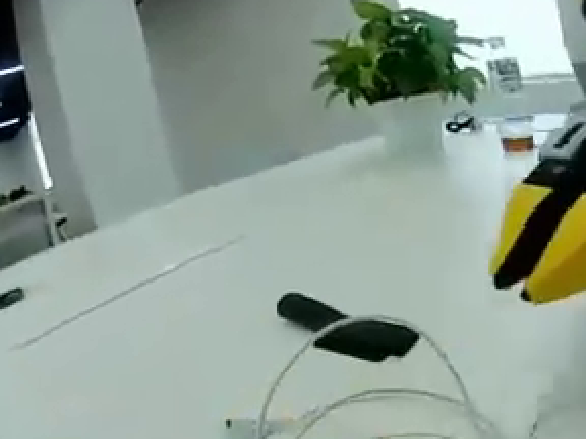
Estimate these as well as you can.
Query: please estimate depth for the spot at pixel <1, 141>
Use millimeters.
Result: Depth: 4530 millimeters.
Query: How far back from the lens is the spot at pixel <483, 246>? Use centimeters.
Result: Around 31.0 centimeters.
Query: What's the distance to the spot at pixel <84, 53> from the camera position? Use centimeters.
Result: Close to 233.1 centimeters.
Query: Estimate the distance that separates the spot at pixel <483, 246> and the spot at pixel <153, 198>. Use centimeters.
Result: I get 253.3 centimeters.
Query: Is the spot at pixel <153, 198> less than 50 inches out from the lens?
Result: no
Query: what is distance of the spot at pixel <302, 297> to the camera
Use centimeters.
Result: Looks like 25.4 centimeters.
